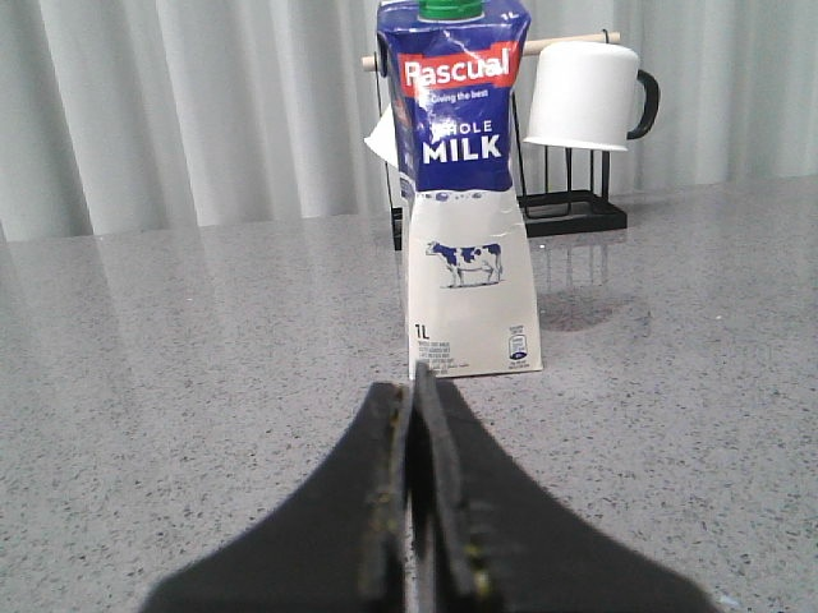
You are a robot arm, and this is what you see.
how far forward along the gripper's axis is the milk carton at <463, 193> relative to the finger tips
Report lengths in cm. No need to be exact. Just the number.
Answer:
20
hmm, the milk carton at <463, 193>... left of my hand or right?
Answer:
right
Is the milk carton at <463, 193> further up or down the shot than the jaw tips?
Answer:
up
